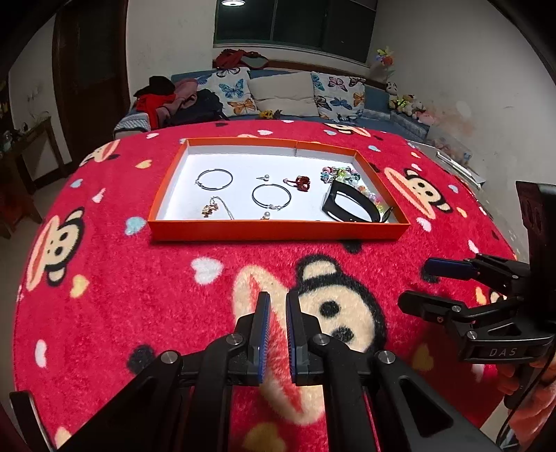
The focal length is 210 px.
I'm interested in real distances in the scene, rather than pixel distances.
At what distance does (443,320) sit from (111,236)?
334mm

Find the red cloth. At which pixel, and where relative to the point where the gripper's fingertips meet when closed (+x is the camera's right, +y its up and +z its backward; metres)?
(139,278), offset (-0.136, -0.001, -0.044)

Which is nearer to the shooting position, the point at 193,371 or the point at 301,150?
the point at 193,371

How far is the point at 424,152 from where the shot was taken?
0.55 metres

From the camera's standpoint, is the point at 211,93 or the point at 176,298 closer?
the point at 176,298

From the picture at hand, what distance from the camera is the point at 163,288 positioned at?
6.82 inches

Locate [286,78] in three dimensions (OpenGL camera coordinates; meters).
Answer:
(0.066, 1.367, -1.406)

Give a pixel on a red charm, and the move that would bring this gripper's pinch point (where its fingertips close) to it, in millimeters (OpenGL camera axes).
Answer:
(302, 183), offset (33, 114, -149)

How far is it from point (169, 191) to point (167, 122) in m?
1.25

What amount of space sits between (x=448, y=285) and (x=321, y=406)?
217 millimetres

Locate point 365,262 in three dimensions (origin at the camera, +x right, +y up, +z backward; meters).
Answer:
(0.095, -0.023, -0.219)

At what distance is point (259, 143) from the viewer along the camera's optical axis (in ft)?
1.06

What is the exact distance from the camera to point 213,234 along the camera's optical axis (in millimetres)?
204

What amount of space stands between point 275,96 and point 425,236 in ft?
5.60

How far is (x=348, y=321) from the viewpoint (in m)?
0.17

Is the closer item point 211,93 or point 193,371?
point 193,371

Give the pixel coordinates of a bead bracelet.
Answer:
[342,174]

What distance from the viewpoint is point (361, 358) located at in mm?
72

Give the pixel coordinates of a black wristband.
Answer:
(348,205)

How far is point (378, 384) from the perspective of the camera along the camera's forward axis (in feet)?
0.19

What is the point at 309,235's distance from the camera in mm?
221

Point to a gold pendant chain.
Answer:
(212, 209)

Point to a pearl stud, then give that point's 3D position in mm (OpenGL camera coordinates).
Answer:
(267, 178), at (-16, 88, -288)
